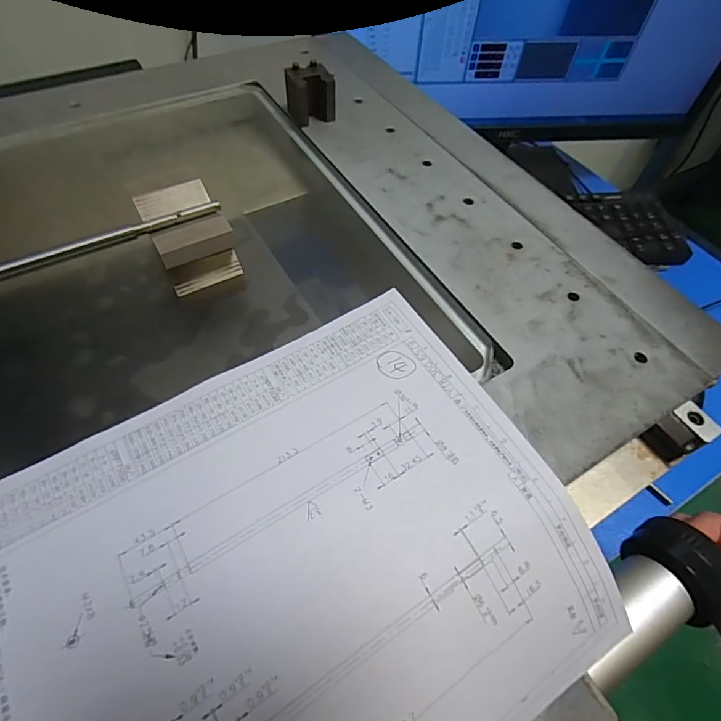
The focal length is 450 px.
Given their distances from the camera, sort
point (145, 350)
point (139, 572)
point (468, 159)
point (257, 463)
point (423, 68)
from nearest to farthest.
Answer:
point (139, 572), point (257, 463), point (145, 350), point (468, 159), point (423, 68)

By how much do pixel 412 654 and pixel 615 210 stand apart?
602 mm

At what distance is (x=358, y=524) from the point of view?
187 mm

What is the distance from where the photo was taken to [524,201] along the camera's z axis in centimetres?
30.9

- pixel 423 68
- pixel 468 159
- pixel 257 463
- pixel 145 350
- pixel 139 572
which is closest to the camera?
pixel 139 572

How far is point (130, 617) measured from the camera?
0.165 metres

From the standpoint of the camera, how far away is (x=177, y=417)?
21.1cm

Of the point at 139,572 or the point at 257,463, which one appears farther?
the point at 257,463

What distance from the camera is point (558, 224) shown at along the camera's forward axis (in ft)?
0.976

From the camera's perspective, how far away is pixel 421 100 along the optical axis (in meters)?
0.377

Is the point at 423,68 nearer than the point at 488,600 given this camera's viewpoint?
No

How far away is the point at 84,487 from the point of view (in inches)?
7.52

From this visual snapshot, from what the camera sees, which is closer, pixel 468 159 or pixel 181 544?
pixel 181 544

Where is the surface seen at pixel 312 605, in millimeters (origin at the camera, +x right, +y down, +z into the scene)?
(-18, 93, 169)

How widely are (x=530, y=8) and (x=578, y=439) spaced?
48.3 centimetres

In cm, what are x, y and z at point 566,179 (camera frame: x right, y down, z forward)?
(29.1, -25.6, 62.9)

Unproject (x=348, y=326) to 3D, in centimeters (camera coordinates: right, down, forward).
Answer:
(-0.7, -1.9, 24.4)

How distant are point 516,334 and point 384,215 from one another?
0.118 m

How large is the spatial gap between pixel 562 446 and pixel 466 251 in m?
0.134

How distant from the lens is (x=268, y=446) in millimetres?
205

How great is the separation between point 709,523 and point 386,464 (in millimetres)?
219

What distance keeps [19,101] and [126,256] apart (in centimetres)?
19.3

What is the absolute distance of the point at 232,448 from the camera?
0.204 m
